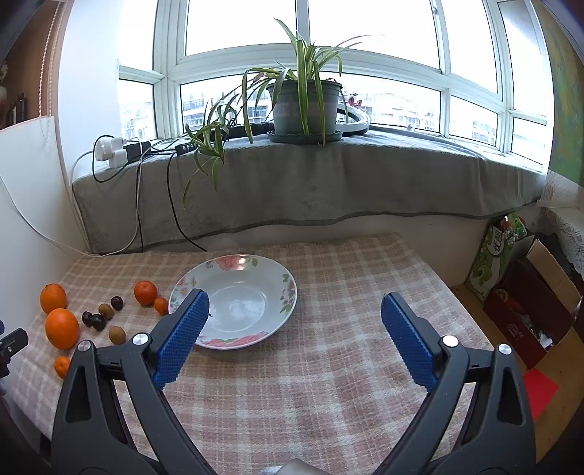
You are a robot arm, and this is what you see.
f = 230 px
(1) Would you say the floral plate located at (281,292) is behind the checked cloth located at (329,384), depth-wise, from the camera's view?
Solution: Yes
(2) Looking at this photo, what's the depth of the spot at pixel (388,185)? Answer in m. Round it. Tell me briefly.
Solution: Measured from the camera, the spot at pixel (388,185) is 0.42 metres away.
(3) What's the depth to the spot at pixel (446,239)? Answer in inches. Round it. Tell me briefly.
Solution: From where the picture was taken, the spot at pixel (446,239) is about 20 inches away.
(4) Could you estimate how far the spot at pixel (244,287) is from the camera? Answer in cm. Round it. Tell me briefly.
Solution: In camera coordinates, the spot at pixel (244,287) has a depth of 33 centimetres.
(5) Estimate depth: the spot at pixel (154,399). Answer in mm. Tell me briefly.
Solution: In camera coordinates, the spot at pixel (154,399) has a depth of 39 millimetres.
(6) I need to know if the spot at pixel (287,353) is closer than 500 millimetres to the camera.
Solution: Yes
